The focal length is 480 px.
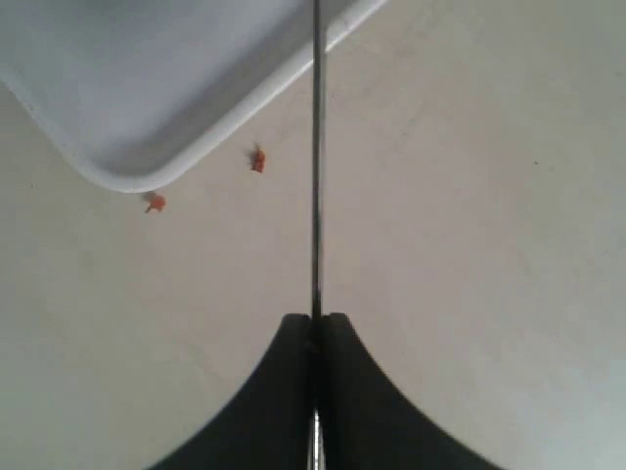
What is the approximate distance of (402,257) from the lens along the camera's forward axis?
194 mm

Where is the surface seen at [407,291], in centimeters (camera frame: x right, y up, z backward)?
(3.9, -3.1, -19.7)

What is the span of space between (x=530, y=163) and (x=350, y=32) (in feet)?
0.269

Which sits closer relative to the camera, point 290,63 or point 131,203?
point 290,63

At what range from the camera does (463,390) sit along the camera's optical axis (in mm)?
203

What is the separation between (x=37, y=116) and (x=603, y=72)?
0.212 metres

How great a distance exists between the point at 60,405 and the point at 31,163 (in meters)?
0.115

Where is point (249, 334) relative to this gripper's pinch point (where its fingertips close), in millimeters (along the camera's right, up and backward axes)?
(-28, -18, -90)

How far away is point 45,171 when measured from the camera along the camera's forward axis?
20.4 centimetres

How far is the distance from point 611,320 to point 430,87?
11.5 cm

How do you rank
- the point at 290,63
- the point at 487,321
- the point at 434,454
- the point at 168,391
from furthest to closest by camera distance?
the point at 168,391 → the point at 487,321 → the point at 290,63 → the point at 434,454

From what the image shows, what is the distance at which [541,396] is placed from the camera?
0.654ft

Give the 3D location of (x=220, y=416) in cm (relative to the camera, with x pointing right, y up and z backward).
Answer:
(-1.4, -3.1, -7.4)

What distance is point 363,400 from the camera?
7.9cm

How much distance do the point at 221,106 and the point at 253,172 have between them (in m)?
0.029

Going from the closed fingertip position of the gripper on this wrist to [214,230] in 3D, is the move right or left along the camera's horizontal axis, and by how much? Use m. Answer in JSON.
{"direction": "left", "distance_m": 0.042}

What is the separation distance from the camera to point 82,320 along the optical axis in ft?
0.717

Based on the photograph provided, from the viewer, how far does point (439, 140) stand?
0.182m

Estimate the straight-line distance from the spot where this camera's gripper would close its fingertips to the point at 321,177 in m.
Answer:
0.086

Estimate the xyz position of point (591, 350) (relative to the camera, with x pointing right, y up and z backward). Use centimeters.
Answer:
(11.1, -5.3, -19.3)

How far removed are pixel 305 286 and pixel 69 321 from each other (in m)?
0.109

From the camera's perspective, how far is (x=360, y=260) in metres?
0.197

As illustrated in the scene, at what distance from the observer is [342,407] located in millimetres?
76

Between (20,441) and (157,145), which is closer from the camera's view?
(157,145)

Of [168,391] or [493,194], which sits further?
[168,391]

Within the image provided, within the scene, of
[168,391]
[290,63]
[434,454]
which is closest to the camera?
[434,454]

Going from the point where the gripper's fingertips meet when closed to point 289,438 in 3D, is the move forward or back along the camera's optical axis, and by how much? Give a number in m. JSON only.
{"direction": "back", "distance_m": 0.052}
